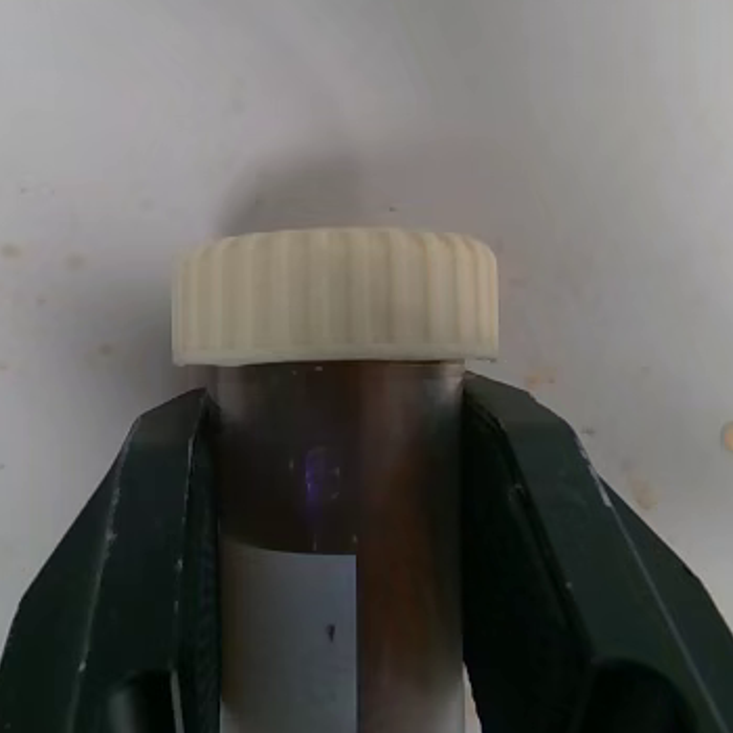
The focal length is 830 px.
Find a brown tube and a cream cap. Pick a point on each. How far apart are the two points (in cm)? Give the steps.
Brown tube: at (338, 459), depth ≈ 7.8 cm
Cream cap: at (338, 294), depth ≈ 7.8 cm
Gap across the image ≈ 1.6 cm
Depth gap = 7.8 − 7.8 = 0.0 cm
Straight-line distance = √(gap across the image² + depth gap²) = √(1.6² + 0.0²) = 1.6 cm
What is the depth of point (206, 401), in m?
0.089
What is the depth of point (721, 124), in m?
0.112
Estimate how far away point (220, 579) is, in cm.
8.3
